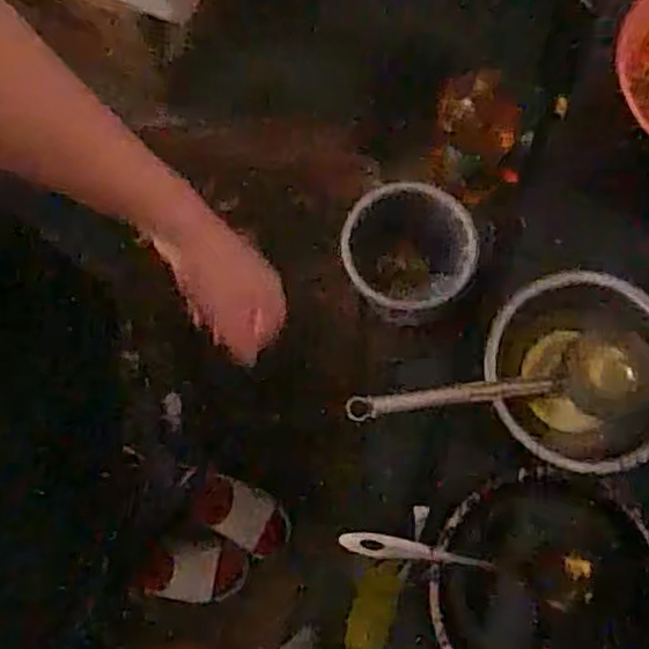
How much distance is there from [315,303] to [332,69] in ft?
1.40

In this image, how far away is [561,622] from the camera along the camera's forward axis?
70.6 centimetres

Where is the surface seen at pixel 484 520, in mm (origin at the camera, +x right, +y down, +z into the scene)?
(161, 197, 745)

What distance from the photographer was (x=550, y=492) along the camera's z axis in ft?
2.39

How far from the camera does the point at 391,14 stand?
127.4 cm

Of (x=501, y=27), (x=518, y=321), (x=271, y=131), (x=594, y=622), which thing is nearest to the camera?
(x=594, y=622)

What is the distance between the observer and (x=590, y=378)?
28.97 inches

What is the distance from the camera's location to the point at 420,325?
4.271ft

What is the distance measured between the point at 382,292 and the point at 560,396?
2.023 ft

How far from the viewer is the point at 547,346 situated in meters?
0.76

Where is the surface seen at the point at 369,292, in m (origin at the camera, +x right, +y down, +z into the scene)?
(0.080, -0.057, 1.317)

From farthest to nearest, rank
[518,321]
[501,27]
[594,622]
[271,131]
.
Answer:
[271,131], [501,27], [518,321], [594,622]

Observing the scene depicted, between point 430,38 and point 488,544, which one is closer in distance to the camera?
point 488,544

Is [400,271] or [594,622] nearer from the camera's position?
[594,622]

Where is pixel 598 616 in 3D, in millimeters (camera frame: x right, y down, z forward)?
(263, 280, 699)

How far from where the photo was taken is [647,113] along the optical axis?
0.81 meters

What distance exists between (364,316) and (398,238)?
150mm

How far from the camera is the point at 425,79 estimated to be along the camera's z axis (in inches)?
51.10

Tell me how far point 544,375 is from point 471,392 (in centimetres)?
9.3

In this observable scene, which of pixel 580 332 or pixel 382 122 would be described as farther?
pixel 382 122

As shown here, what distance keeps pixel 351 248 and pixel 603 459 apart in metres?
0.71

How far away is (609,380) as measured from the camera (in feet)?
2.40
